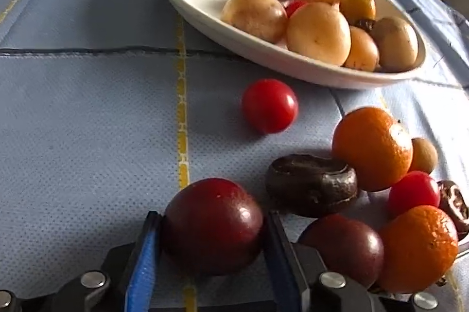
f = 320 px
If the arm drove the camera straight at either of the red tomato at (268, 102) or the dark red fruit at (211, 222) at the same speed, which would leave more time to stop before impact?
The red tomato.
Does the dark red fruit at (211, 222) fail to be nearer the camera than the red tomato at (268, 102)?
No.
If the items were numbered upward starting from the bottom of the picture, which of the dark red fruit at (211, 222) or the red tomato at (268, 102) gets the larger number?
The red tomato.
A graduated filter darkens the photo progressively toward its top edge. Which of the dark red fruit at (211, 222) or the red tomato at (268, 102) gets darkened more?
The red tomato.
